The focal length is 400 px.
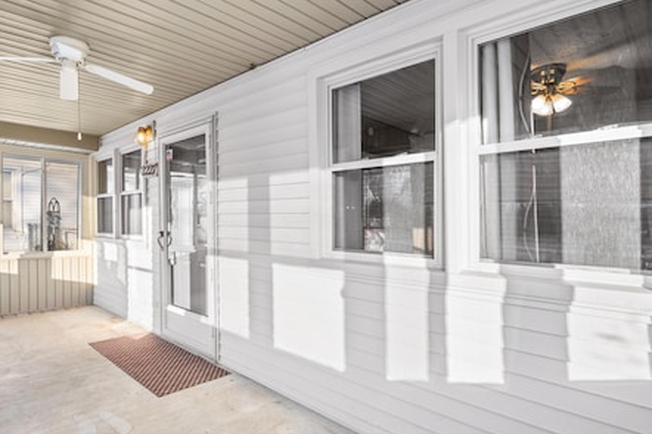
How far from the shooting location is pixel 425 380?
2.42m

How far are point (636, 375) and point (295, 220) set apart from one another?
6.89 ft

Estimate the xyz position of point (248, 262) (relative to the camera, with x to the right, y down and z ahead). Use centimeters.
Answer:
(-70, 40, 349)

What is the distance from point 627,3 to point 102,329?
18.3 feet

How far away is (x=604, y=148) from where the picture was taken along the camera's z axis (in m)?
1.96

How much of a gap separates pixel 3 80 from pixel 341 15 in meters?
3.18

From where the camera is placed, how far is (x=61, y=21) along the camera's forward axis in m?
2.49

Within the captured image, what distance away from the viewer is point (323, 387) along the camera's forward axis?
9.52 feet

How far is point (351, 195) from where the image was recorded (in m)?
2.87

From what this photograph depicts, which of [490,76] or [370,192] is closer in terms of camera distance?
[490,76]

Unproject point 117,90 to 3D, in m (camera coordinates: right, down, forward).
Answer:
(-2.09, -1.26, 3.82)

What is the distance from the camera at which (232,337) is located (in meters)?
3.63

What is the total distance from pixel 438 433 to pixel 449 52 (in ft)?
7.01

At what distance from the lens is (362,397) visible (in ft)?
8.82

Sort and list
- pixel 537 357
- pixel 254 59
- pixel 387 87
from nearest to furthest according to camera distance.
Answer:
pixel 537 357, pixel 387 87, pixel 254 59

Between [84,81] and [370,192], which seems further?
[84,81]

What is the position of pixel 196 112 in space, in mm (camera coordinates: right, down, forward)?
(-1350, -1075, 4054)

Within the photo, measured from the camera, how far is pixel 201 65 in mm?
3342

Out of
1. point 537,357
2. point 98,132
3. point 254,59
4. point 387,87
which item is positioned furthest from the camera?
point 98,132

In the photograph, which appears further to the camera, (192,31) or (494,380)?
(192,31)

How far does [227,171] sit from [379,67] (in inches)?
67.0

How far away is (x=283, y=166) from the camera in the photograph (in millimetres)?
3197

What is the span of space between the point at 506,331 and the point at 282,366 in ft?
5.74
